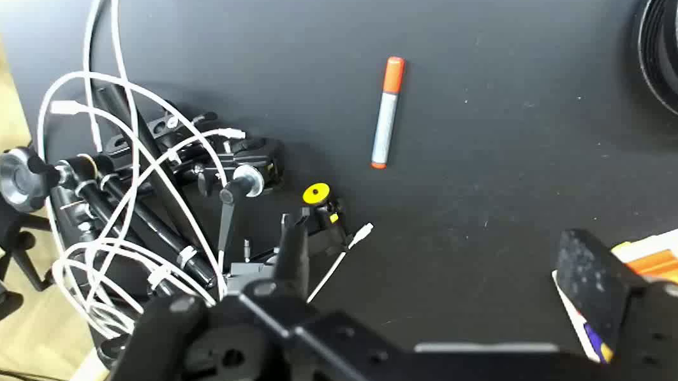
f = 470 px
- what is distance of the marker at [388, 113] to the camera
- 54.6 centimeters
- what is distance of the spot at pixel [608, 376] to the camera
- 7.7 centimeters
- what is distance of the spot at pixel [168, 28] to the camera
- 55.3 centimeters
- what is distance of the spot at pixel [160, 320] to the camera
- 10.3 centimeters
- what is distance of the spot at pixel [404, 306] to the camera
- 66.2 centimeters
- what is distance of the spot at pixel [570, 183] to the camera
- 55.2 centimeters
